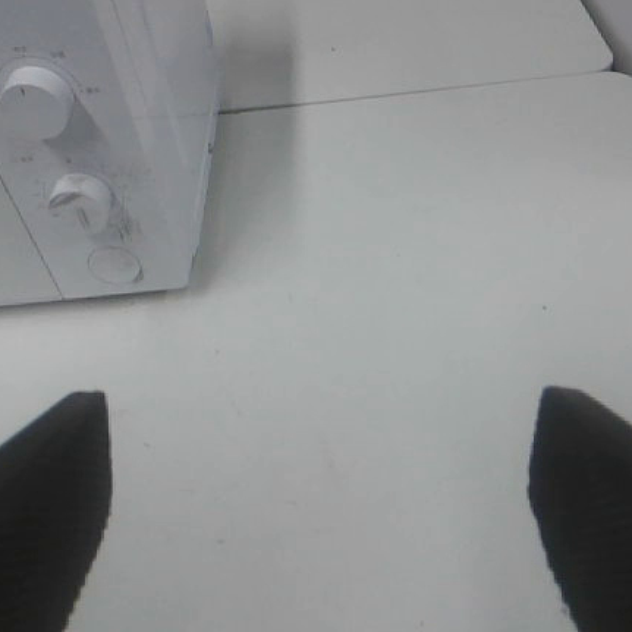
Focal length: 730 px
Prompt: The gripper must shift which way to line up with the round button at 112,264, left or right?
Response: For the round button at 112,264, it's left.

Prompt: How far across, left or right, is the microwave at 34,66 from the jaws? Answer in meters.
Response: Around 0.148 m left.

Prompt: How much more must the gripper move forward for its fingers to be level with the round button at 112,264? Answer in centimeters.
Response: Around 37.4 cm to go.

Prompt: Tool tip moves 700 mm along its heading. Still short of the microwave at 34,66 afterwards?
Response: nope

